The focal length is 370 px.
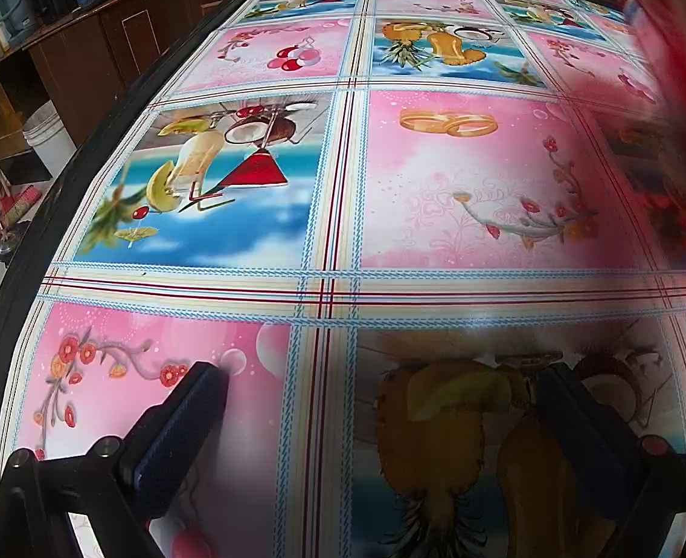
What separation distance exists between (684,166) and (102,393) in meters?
0.342

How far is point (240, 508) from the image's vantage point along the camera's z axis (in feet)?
0.311

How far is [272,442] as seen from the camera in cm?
10.6

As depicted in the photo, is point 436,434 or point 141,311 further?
point 141,311

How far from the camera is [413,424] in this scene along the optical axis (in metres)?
0.106

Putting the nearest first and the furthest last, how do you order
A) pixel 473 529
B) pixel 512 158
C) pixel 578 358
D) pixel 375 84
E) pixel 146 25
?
pixel 473 529 → pixel 578 358 → pixel 512 158 → pixel 375 84 → pixel 146 25

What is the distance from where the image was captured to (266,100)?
20.9cm

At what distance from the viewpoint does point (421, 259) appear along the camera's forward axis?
13.8 centimetres

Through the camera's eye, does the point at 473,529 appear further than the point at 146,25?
No

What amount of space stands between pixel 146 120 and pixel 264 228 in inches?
5.96

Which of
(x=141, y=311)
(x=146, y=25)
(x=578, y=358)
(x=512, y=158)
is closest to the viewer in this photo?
(x=578, y=358)

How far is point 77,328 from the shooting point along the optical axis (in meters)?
0.132

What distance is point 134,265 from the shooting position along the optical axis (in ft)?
0.483

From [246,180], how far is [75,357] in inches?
4.49

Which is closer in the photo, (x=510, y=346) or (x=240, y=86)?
(x=510, y=346)

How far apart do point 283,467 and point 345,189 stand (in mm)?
114

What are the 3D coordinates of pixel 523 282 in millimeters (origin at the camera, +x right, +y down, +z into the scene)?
(68, 2, 129)

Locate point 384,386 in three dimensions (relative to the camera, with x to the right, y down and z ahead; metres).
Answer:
(0.013, 0.034, 0.114)

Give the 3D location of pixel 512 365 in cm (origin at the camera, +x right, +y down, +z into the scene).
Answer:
(5.6, 3.0, 11.2)

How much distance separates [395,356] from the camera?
11.9 cm

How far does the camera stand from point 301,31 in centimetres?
27.3

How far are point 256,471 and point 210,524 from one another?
0.025 metres

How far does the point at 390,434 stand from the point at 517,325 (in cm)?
5.8
